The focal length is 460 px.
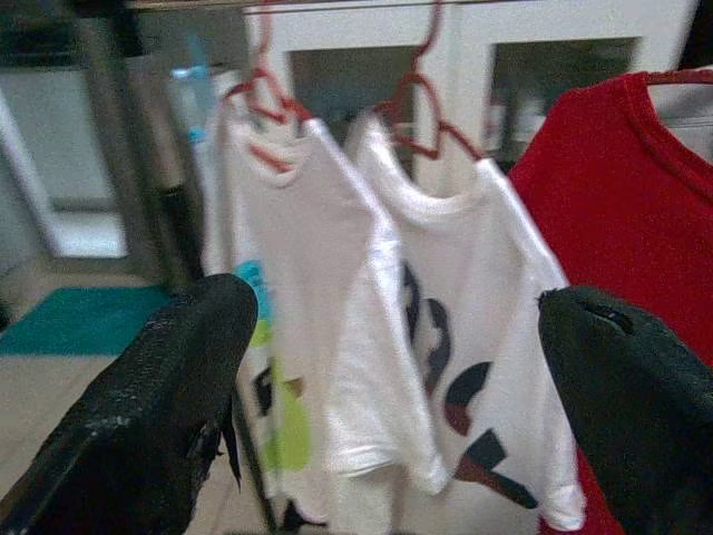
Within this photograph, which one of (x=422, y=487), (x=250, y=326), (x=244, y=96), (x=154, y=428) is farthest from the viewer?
(x=244, y=96)

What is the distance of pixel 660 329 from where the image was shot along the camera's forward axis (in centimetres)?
7.6

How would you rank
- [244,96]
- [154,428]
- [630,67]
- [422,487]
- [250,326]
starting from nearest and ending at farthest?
[154,428]
[250,326]
[422,487]
[244,96]
[630,67]

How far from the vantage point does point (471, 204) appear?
0.360 meters

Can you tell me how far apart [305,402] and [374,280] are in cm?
33.7

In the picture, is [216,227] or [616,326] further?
[216,227]

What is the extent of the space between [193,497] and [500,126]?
99.8cm

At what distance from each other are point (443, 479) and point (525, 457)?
0.250 ft

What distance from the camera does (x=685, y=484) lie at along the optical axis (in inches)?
2.46

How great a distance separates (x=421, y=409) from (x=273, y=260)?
251mm

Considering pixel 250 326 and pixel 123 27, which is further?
pixel 123 27

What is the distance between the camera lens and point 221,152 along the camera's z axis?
0.527m

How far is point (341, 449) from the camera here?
0.386 metres

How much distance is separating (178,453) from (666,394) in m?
0.072

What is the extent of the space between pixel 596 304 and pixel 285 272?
429 millimetres

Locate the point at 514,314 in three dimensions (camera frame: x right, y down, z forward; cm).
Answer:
(12.0, 3.7, 35.9)

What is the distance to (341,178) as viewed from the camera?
0.338 meters

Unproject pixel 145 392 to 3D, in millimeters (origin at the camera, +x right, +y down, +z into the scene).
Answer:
(-30, 17, 62)

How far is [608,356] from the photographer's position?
77 millimetres

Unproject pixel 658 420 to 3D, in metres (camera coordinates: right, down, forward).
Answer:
(0.044, 0.023, 0.066)

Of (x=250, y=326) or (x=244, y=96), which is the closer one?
(x=250, y=326)

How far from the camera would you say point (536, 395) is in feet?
1.150

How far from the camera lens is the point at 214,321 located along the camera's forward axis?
8.0 centimetres
